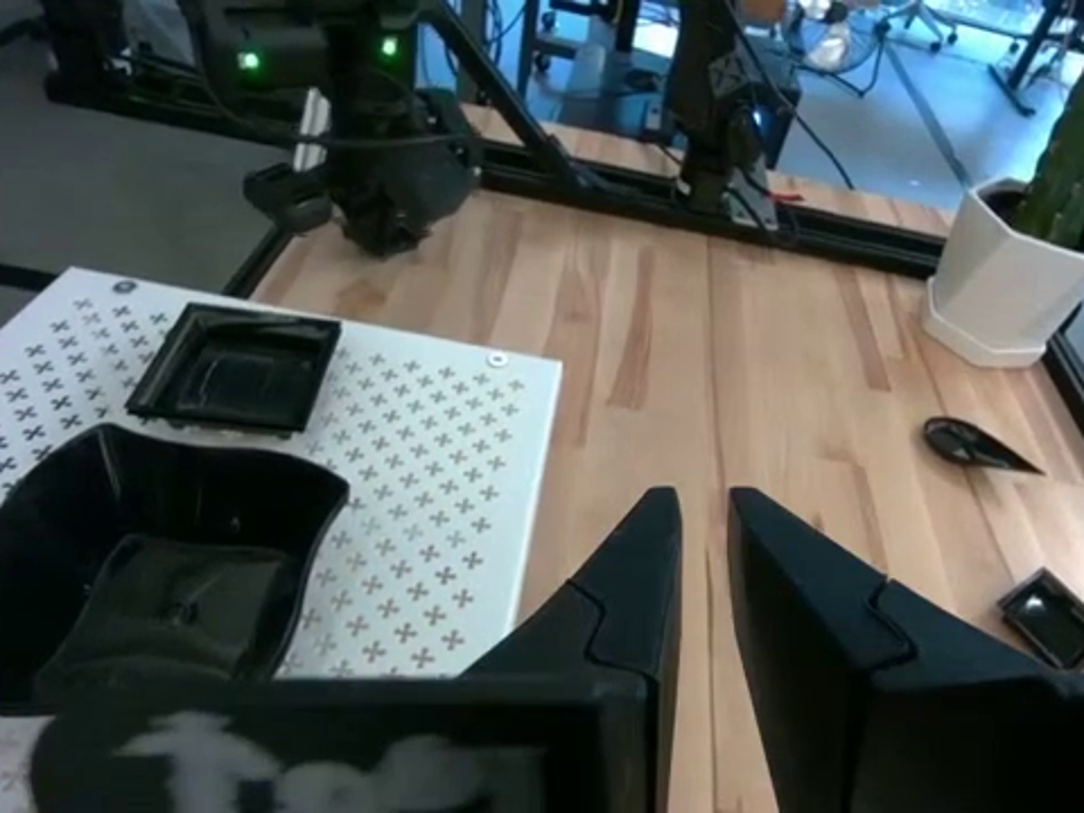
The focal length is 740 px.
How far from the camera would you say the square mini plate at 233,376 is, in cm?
29.4 cm
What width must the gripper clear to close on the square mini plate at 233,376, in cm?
6.3 cm
